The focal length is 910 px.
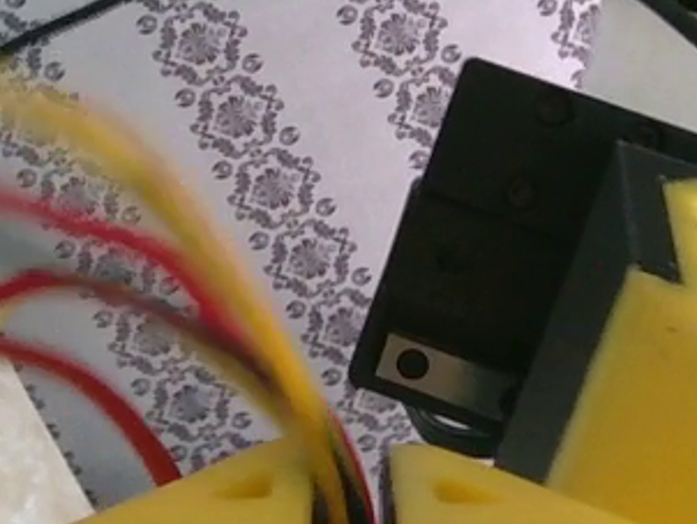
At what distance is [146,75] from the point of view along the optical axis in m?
0.656

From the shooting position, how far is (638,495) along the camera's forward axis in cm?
9.7

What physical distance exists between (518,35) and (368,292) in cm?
22.2

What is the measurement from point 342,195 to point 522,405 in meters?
0.555

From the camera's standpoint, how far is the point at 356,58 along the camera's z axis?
0.657m

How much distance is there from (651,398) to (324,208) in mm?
589

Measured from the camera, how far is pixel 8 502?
0.542 meters

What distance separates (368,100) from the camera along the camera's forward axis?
664 mm

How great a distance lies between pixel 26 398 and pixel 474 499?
0.586m

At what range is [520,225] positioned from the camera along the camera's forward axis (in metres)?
0.156

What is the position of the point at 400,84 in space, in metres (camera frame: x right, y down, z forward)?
(0.038, -0.132, 0.662)

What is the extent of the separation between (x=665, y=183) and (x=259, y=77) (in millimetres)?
558

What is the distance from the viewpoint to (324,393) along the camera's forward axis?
0.712m

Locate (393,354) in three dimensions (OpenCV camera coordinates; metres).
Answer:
(0.008, 0.016, 0.169)

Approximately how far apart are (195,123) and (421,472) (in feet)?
1.982

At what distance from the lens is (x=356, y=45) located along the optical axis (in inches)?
25.78

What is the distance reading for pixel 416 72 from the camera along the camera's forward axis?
0.660 meters

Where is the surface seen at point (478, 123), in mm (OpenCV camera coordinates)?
(22, -23, 152)
